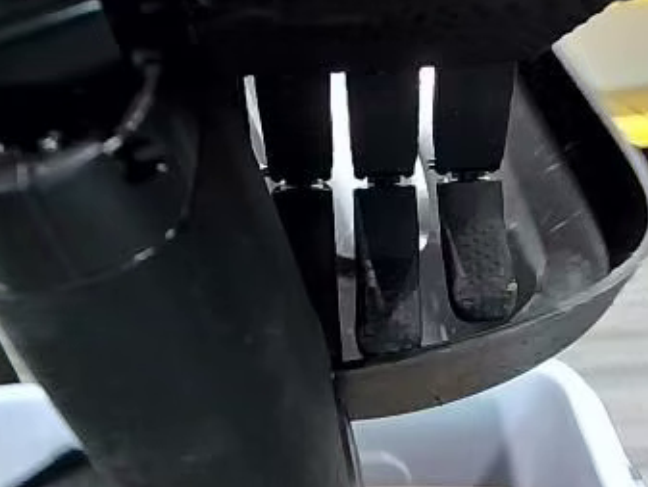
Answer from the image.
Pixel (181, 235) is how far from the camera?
6.1 cm.
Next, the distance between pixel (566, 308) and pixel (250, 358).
6.0 cm.
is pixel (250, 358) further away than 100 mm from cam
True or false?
False.
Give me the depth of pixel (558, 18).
6.5 cm.
